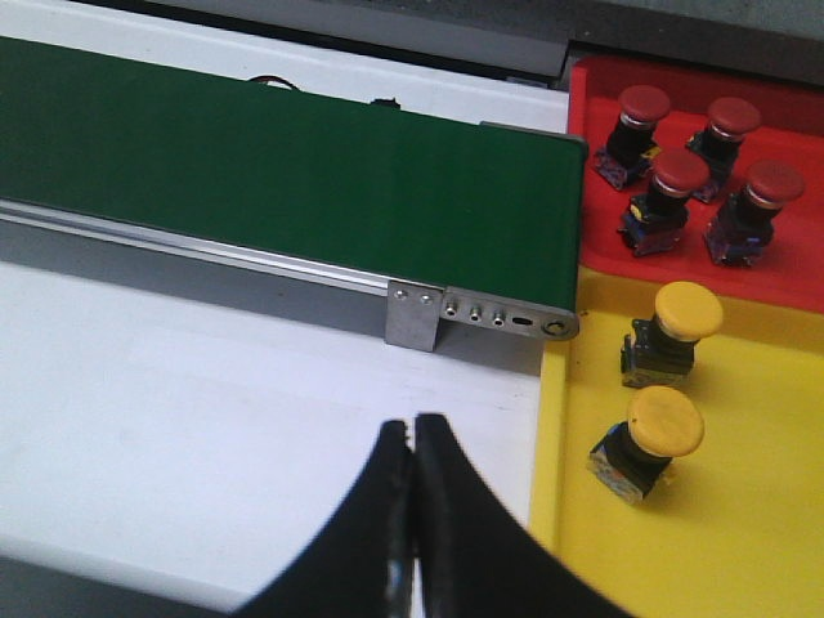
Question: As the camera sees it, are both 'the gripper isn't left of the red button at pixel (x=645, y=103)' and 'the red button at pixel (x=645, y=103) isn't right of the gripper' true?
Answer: No.

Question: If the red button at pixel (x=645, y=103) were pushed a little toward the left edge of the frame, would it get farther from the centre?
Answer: No.

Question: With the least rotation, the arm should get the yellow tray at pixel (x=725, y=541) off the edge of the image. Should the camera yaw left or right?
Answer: Left.

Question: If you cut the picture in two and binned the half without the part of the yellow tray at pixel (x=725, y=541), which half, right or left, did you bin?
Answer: Left.

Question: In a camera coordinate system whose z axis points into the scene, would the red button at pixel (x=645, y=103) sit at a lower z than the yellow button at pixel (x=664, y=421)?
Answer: No.

